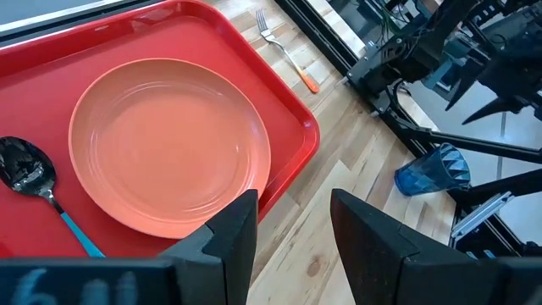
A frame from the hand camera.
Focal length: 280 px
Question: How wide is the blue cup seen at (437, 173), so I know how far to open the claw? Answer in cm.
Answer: 7.5 centimeters

